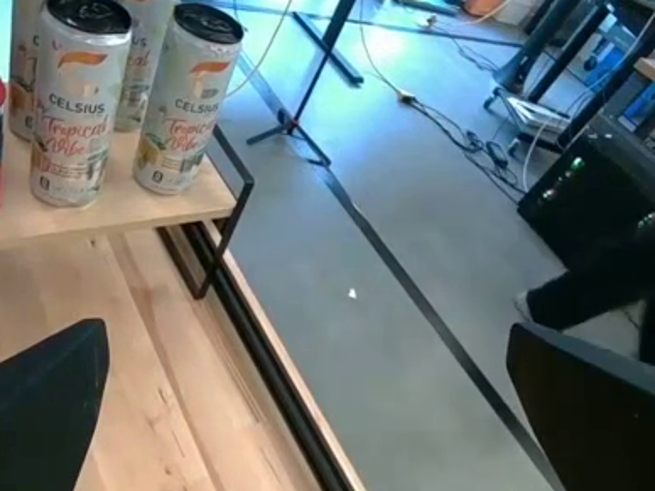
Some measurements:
The range from the camera to the surface at (328,159) is 2.59 meters.
The camera sees the surface at (279,115) at a depth of 2.66 meters.
When the surface at (345,154) and the surface at (475,41) are compared by camera distance, the farther is the surface at (475,41).
The surface at (16,478) lies at roughly 0.07 meters from the camera.
